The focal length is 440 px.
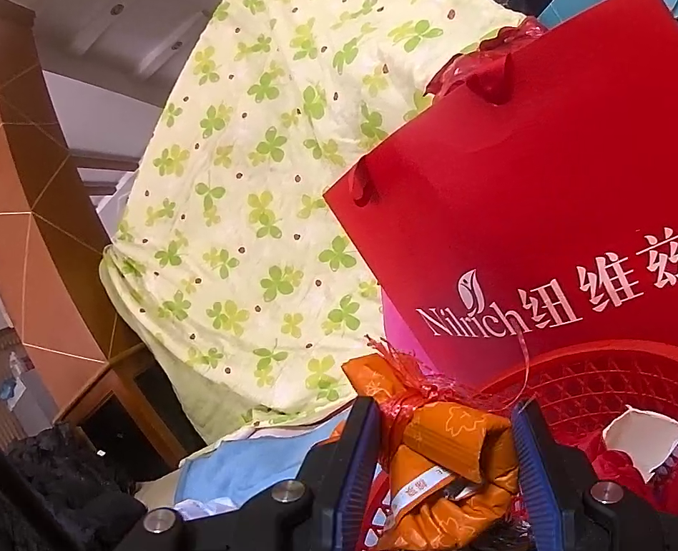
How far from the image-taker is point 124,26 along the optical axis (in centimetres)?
256.3

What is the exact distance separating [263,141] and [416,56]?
2.262 feet

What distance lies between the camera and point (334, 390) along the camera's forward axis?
1.075 m

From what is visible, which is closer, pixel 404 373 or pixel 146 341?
pixel 404 373

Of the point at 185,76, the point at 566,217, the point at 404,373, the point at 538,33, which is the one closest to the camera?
the point at 404,373

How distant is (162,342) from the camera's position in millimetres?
1287

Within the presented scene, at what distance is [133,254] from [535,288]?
141.3cm

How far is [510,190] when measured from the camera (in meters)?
0.249

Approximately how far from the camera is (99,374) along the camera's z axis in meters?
1.225

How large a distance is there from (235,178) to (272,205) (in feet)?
0.500

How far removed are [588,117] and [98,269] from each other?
5.269 feet

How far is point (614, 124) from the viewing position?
0.635 feet

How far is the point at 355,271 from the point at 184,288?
56.1 centimetres

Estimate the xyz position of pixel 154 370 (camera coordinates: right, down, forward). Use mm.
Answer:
(-659, 316, 1416)

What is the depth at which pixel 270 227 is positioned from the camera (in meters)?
1.275

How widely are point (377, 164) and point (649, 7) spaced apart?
208 mm

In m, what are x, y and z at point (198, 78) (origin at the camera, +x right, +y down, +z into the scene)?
(-0.498, -0.644, 1.308)

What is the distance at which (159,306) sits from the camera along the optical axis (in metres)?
1.350

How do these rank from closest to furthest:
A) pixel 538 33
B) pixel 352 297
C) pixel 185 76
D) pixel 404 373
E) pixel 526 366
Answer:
pixel 404 373
pixel 526 366
pixel 538 33
pixel 352 297
pixel 185 76

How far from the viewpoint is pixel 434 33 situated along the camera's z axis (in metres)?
0.660

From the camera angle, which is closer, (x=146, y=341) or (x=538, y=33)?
(x=538, y=33)

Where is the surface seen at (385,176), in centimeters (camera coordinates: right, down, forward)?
(3.2, -7.0, 30.5)

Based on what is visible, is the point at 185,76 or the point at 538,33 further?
the point at 185,76
